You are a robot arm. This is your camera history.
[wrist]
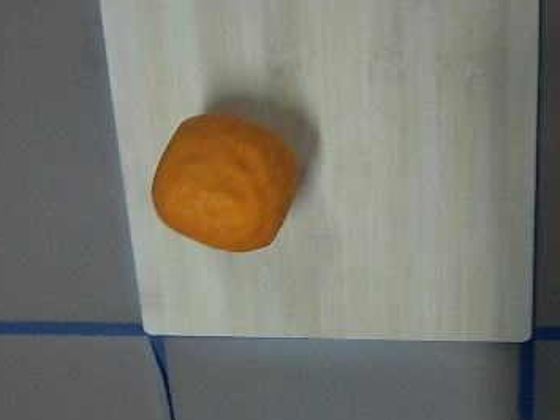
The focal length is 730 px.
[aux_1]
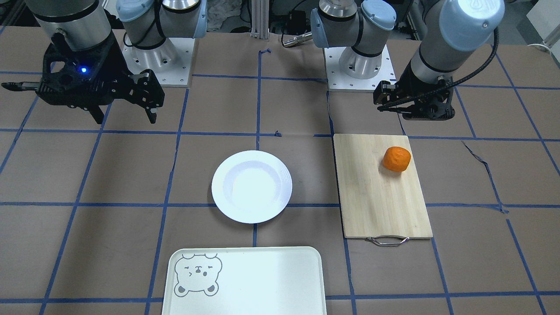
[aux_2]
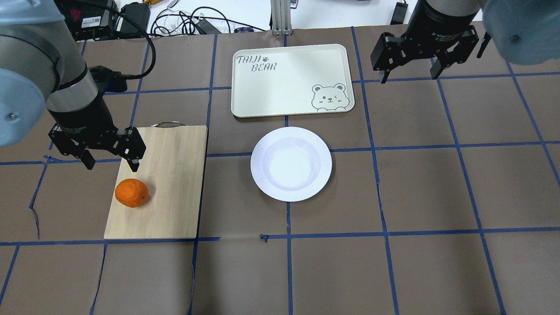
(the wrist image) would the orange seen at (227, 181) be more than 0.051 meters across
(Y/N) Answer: Y
